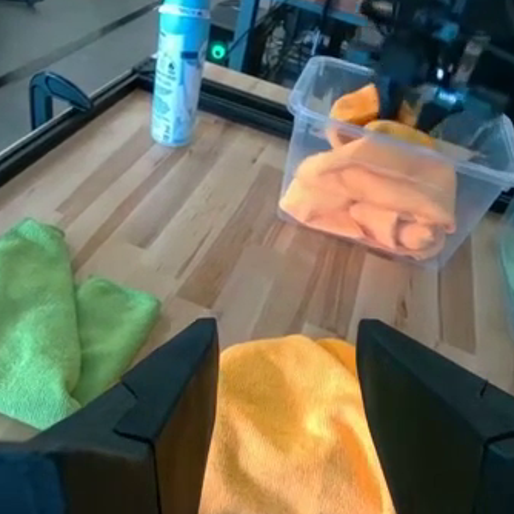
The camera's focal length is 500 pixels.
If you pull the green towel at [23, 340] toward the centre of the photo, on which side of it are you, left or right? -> right
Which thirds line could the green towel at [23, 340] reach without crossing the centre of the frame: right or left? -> left
